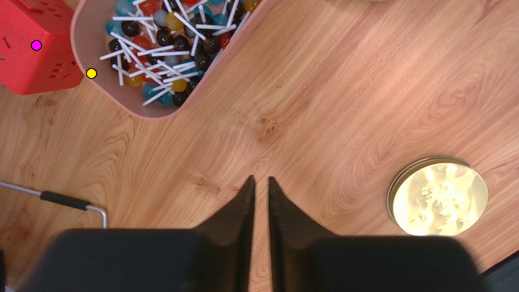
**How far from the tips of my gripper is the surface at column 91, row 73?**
The gap between the jaw tips and the surface at column 91, row 73 is about 16.7 cm.

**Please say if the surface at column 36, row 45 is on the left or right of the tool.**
Horizontally, the surface at column 36, row 45 is offset from the gripper to the left.

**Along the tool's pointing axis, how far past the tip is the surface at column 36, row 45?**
The along-axis distance from the fingertips to the surface at column 36, row 45 works out to 9.2 cm.

